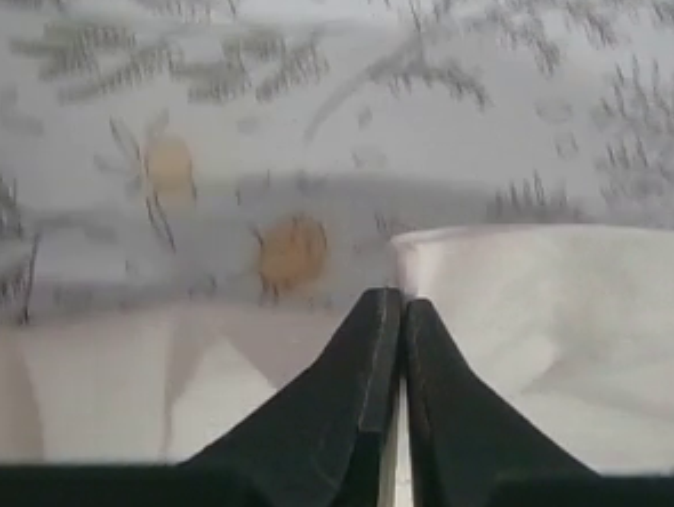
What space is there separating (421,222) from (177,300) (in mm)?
66

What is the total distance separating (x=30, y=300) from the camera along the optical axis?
0.692 ft

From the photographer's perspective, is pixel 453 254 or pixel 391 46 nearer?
pixel 453 254

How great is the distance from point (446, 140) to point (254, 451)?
0.534 ft

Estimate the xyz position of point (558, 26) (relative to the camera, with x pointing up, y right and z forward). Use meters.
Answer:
(0.062, 0.060, 0.238)

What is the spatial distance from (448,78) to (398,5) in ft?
0.077

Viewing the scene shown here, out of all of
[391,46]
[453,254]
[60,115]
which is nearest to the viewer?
[453,254]

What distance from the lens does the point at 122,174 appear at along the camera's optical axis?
0.211 metres

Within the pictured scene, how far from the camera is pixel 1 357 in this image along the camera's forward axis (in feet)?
0.692

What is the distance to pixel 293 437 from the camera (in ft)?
0.286

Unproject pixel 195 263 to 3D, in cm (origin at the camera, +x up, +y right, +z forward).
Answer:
(-0.2, -3.4, 22.1)

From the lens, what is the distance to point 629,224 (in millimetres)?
261

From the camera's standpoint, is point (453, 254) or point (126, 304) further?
point (126, 304)

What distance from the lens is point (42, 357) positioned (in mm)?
213

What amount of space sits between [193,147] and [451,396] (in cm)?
13.1

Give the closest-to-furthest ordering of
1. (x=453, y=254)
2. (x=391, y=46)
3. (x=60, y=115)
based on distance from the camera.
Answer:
(x=453, y=254) → (x=60, y=115) → (x=391, y=46)

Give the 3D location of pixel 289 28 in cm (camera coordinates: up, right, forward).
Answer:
(5.4, -1.1, 21.5)

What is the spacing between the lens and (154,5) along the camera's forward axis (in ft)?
0.669

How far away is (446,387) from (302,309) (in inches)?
5.27

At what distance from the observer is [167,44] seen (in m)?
0.207

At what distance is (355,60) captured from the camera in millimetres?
222

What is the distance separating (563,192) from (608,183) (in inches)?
0.61
